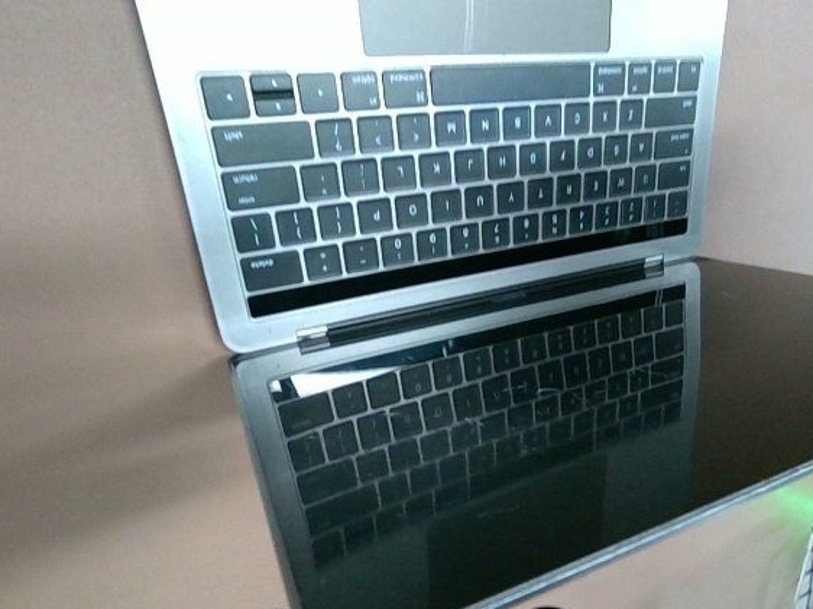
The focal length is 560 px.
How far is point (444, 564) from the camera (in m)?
0.118
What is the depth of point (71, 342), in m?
0.237
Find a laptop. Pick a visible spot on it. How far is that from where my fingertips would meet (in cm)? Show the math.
Where the fingertips would meet: pixel (427, 565), depth ~ 16.4 cm
Laptop: pixel (447, 194), depth ~ 28.6 cm
Forward = object depth - fingertip depth = 28.6 - 16.4 = 12.2 cm
Right of the fingertips ~ 0.3 cm
Down from the fingertips ~ -14.3 cm
Distance = sqrt(forward**2 + right**2 + down**2) = sqrt(12.2**2 + 0.3**2 + (-14.3)**2) = 18.8 cm
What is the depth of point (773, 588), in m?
0.636
